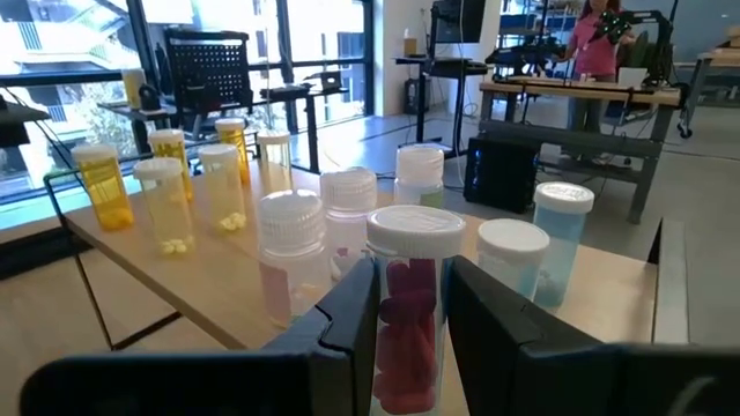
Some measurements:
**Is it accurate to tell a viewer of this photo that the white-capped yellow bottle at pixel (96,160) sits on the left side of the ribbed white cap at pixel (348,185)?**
Yes

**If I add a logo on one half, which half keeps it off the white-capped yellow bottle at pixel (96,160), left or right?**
Right

